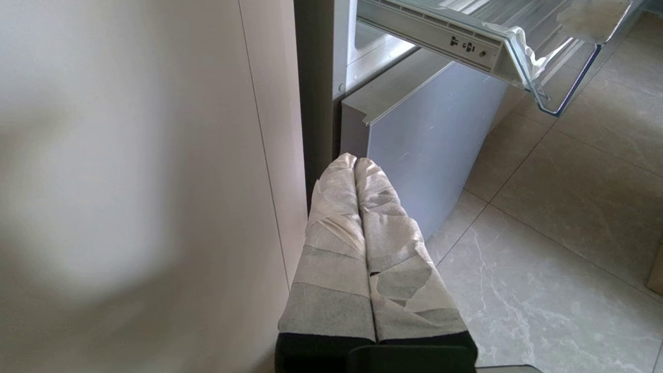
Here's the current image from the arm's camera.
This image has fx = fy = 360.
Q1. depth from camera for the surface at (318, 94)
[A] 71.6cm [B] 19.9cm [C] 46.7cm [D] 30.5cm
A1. [C] 46.7cm

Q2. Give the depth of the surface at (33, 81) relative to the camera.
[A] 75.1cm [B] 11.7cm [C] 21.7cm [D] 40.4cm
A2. [C] 21.7cm

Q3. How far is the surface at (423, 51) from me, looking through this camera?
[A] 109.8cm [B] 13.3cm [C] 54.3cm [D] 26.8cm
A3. [C] 54.3cm

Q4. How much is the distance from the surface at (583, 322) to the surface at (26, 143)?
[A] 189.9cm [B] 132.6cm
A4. [B] 132.6cm

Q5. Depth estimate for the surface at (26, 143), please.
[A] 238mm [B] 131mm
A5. [A] 238mm

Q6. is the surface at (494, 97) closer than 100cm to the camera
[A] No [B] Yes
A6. [B] Yes

